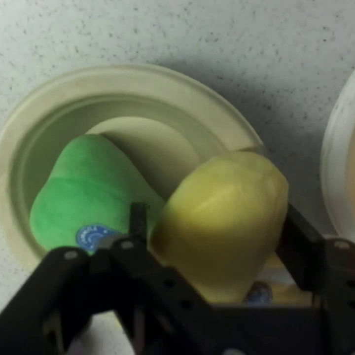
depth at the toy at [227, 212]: 142 mm
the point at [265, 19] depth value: 181 mm
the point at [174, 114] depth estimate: 182 mm
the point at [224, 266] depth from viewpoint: 148 mm
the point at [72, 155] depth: 179 mm
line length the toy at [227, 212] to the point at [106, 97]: 78 mm
